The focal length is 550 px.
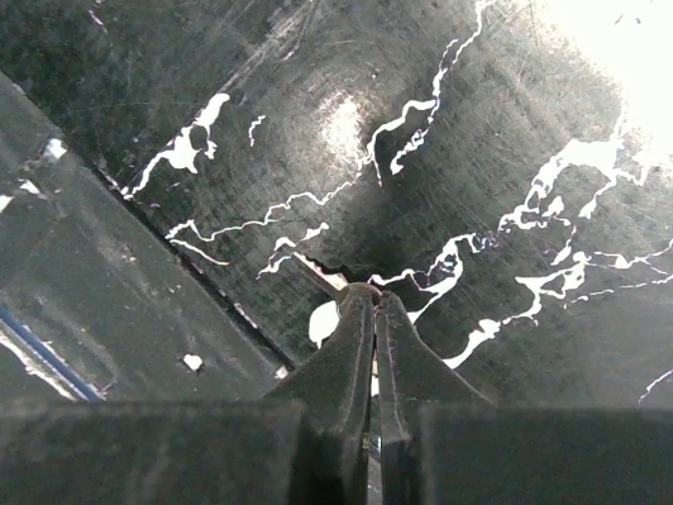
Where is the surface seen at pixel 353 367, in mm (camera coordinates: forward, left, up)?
(94, -3, -20)

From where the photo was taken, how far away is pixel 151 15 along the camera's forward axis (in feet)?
0.479

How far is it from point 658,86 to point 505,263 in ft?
0.193

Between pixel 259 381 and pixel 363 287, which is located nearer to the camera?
pixel 363 287

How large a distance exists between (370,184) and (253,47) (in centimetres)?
4.7

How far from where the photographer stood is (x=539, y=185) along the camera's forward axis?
14.1cm

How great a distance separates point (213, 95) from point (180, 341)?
0.261 feet

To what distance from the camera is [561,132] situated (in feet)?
0.442

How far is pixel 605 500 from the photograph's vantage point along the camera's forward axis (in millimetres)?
29

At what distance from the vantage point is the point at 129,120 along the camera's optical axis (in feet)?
0.517

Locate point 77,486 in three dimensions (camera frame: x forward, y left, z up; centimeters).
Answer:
(3.2, 1.5, -1.3)

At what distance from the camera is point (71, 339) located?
0.190 metres

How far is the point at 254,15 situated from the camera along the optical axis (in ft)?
0.460

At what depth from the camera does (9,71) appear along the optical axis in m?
0.160

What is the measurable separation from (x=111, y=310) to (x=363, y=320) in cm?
9.9

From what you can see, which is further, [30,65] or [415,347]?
[30,65]

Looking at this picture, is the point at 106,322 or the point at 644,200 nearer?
the point at 644,200

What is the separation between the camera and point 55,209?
17.4 centimetres

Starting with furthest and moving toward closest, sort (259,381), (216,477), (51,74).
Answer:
(259,381)
(51,74)
(216,477)

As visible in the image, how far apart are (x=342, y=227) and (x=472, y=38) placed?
6.1 cm

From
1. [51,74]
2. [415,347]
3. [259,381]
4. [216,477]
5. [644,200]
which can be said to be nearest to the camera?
[216,477]

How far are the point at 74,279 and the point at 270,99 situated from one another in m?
0.089

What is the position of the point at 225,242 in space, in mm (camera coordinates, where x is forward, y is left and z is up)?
(165, 32, 3)
